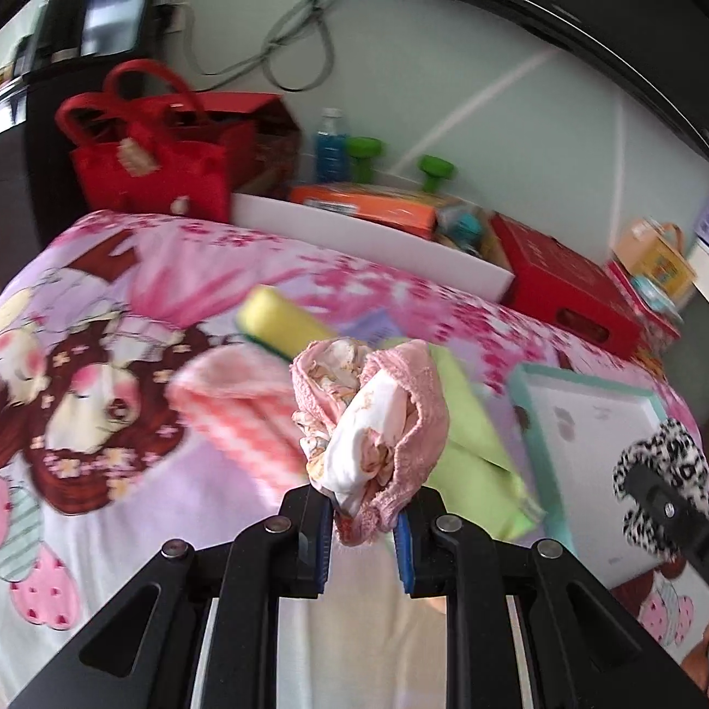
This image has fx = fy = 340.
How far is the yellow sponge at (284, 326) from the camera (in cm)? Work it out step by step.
Actual size ~ 3.2 cm
Endpoints: (268, 349), (299, 306)
Apparent size = sqrt((299 - 268)**2 + (349 - 306)**2) = 53 px
Depth = focal length * actual size / apparent size = 340 * 3.2 / 53 = 20.5 cm
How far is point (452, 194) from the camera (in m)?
0.631
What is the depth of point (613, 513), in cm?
24.4
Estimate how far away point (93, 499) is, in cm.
15.7
